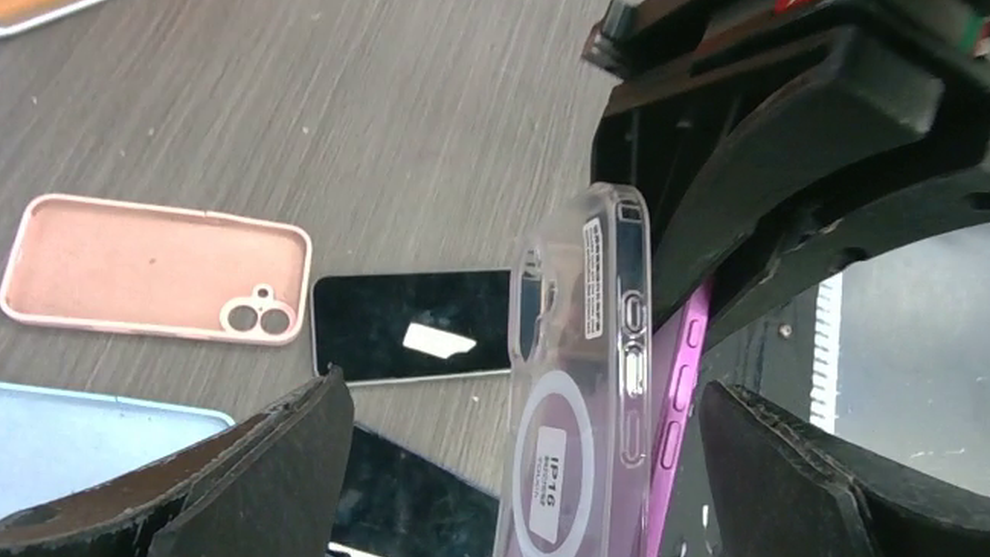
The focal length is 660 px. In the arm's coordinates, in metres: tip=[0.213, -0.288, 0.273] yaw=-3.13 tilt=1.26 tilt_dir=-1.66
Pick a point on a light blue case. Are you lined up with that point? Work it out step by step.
Light blue case: pixel (6, 446)
Spot straight below the gripper: (406, 500)
Gap right in the picture ≈ -0.201 m
Gap up in the picture ≈ 0.020 m
Picture right, in the arm's axes = (cos(yaw), sin(yaw)) = (cos(-3.13), sin(-3.13)) = (-1.000, -0.012)
Picture up, in the arm's axes = (-sin(yaw), cos(yaw)) = (0.012, -1.000)
Move = gap right × picture right + gap up × picture up = -0.201 × (-1.000, -0.012) + 0.020 × (0.012, -1.000) = (0.201, -0.018) m
Target = tip + move = (0.213, -0.288) + (0.201, -0.018) = (0.414, -0.306) m
Length of the move = √(0.201² + (-0.018)²) = 0.202 m
Lined up (within 0.02 m)? 0.202 ≥ 0.02, so no
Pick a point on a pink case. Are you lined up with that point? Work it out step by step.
Pink case: pixel (122, 267)
Spot straight below the gripper: (406, 500)
Gap right in the picture ≈ -0.170 m
Gap up in the picture ≈ 0.123 m
Picture right, in the arm's axes = (cos(yaw), sin(yaw)) = (cos(-3.13), sin(-3.13)) = (-1.000, -0.012)
Picture up, in the arm's axes = (-sin(yaw), cos(yaw)) = (0.012, -1.000)
Move = gap right × picture right + gap up × picture up = -0.170 × (-1.000, -0.012) + 0.123 × (0.012, -1.000) = (0.171, -0.121) m
Target = tip + move = (0.213, -0.288) + (0.171, -0.121) = (0.384, -0.409) m
Length of the move = √(0.171² + (-0.121)²) = 0.209 m
Lined up (within 0.02 m)? 0.209 ≥ 0.02, so no
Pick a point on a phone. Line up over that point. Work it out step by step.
Phone: pixel (415, 524)
Spot straight below the gripper: (406, 500)
Gap right in the picture ≈ 0.006 m
Gap up in the picture ≈ -0.012 m
Picture right, in the arm's axes = (cos(yaw), sin(yaw)) = (cos(-3.13), sin(-3.13)) = (-1.000, -0.012)
Picture up, in the arm's axes = (-sin(yaw), cos(yaw)) = (0.012, -1.000)
Move = gap right × picture right + gap up × picture up = 0.006 × (-1.000, -0.012) + (-0.012) × (0.012, -1.000) = (-0.006, 0.012) m
Target = tip + move = (0.213, -0.288) + (-0.006, 0.012) = (0.207, -0.276) m
Length of the move = √((-0.006)² + 0.012²) = 0.013 m
Lined up to begin with (within 0.02 m)? 0.013 < 0.02, so yes
